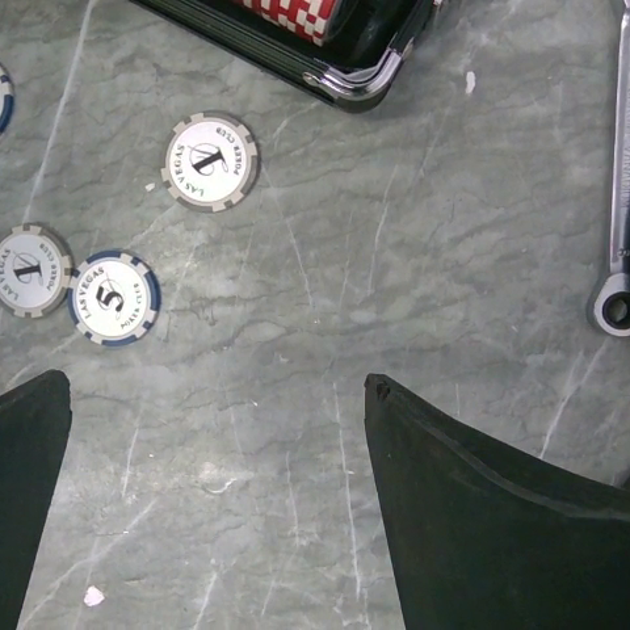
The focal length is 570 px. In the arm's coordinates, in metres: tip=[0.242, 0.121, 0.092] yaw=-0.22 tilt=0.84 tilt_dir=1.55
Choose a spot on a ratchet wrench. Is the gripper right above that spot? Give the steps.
Ratchet wrench: pixel (617, 314)
Spot straight below the gripper: (266, 348)
Offset right in the picture ≈ 0.129 m
Offset up in the picture ≈ 0.015 m
Picture right, in the arm's axes = (cos(yaw), sin(yaw)) = (cos(-0.22), sin(-0.22)) = (0.976, -0.218)
Picture up, in the arm's axes = (-sin(yaw), cos(yaw)) = (0.218, 0.976)
Move = offset right · picture right + offset up · picture up = 0.129 · (0.976, -0.218) + 0.015 · (0.218, 0.976) = (0.129, -0.013) m
New position = tip + move = (0.242, 0.121) + (0.129, -0.013) = (0.371, 0.108) m
Distance to move = √(0.129² + (-0.013)²) = 0.130 m
Lined up (within 0.02 m)? 0.130 ≥ 0.02, so no
